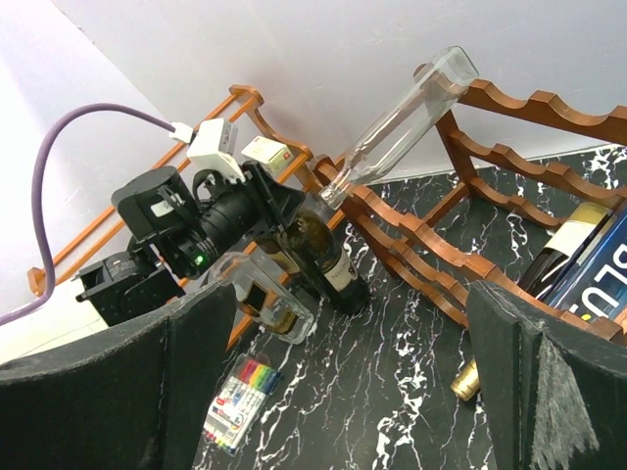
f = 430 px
how far left or right do the fingers have to go to be in line with the rack at [596, 121]
Use a full sentence.

The side offset from the fingertips to the rack at [596, 121] works out to 0.234 metres right.

What's the approach-axis offset to the rack at [596, 121] from the fingertips? Use a full sentence.

Moving straight along its axis, the tool tip reaches the level of the rack at [596, 121] after 0.276 metres.

